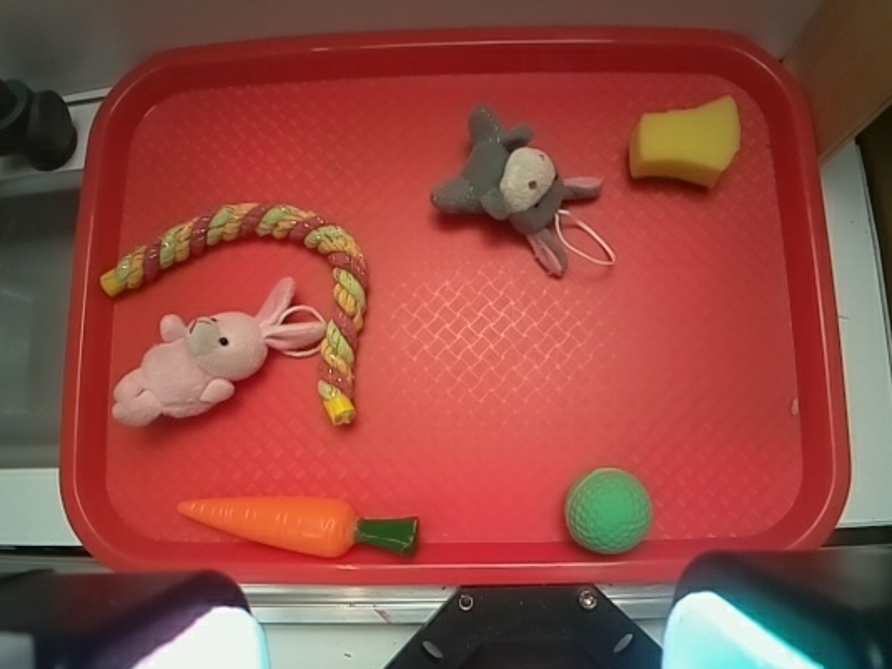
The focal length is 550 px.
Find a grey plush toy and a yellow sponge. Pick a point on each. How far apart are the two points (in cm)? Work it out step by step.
Grey plush toy: at (510, 182), depth ≈ 27.9 cm
Yellow sponge: at (688, 140), depth ≈ 28.1 cm
Gap across the image ≈ 9.8 cm
Depth gap = 28.1 - 27.9 = 0.2 cm
Straight-line distance = √(gap across the image² + depth gap²) = √(9.8² + 0.2²) = 9.8 cm
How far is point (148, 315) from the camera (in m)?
0.306
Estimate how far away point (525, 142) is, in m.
0.292
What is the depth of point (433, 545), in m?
0.286
